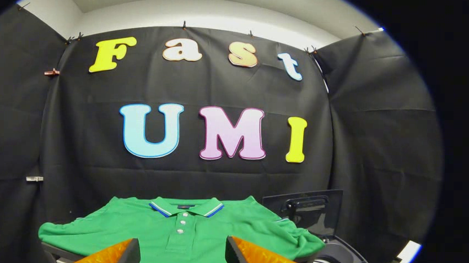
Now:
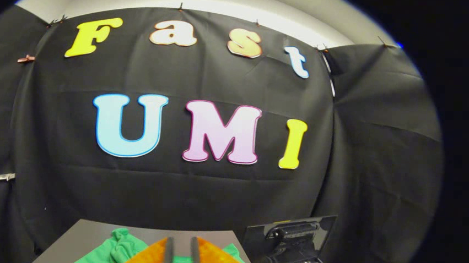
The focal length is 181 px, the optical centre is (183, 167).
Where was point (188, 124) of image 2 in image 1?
[203, 127]
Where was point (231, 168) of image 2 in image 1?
[244, 163]
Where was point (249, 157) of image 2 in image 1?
[258, 153]
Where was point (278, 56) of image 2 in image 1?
[272, 63]
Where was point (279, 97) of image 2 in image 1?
[278, 99]
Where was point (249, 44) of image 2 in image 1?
[247, 55]
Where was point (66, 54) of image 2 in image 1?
[90, 69]
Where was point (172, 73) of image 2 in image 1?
[185, 85]
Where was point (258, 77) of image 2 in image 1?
[257, 83]
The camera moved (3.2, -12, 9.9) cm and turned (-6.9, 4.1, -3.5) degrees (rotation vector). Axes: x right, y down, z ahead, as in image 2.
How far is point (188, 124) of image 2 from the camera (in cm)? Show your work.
Same point in image 1: (203, 127)
Lens distortion: too large to triangulate
Depth by eye ≈ 76.4 cm
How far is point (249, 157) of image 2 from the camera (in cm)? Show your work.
Same point in image 1: (258, 153)
Lens distortion: too large to triangulate
Depth by eye ≈ 82.2 cm
